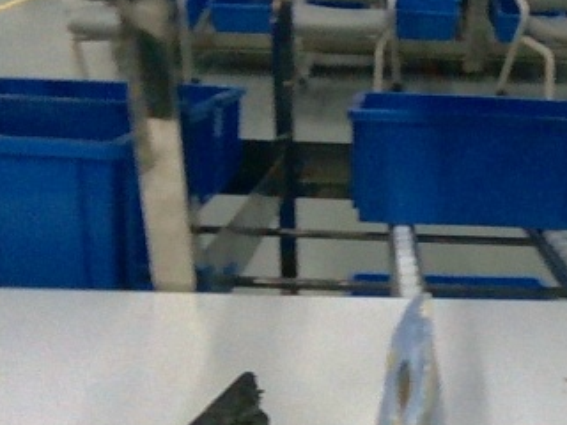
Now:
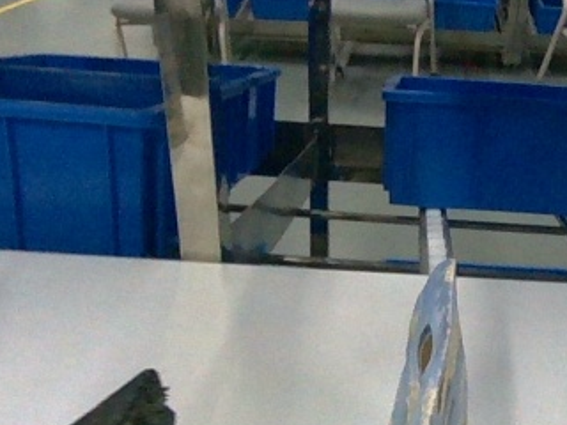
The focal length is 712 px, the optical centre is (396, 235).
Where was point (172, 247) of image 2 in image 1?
[144, 275]
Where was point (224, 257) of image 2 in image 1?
[197, 285]
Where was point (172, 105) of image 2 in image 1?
[140, 132]
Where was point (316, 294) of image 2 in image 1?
[290, 322]
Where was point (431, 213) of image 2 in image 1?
[400, 230]
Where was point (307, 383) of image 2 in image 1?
[286, 413]
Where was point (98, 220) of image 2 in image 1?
[67, 252]
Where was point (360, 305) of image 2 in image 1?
[335, 331]
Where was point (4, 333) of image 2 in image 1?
out of view
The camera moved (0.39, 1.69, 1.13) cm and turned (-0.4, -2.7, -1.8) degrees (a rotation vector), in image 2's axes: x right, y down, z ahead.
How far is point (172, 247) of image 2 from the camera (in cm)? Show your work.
Match in image 1: (144, 275)
Lens distortion: small
Corrected for the turn = (144, 275) rotated by (0.4, 2.7, 1.8) degrees = (180, 262)
Disparity in y = 262 - 247 = 15 px
Pixels from centre = 262 - 235 = 27 px
Depth = (focal length · move down - pixels from centre · move ahead) / disparity = (712 · 1.69 - 27 · 1.13) / 15 = (1203.28 - 30.51) / 15 = 1172.77 / 15 = 78.2 cm
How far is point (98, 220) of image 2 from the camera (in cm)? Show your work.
Match in image 1: (67, 252)
Lens distortion: small
Corrected for the turn = (67, 252) rotated by (0.4, 2.7, 1.8) degrees = (107, 237)
Disparity in y = 237 - 220 = 17 px
Pixels from centre = 237 - 235 = 2 px
Depth = (focal length · move down - pixels from centre · move ahead) / disparity = (712 · 1.69 - 2 · 1.13) / 17 = (1203.28 - 2.26) / 17 = 1201.02 / 17 = 70.6 cm
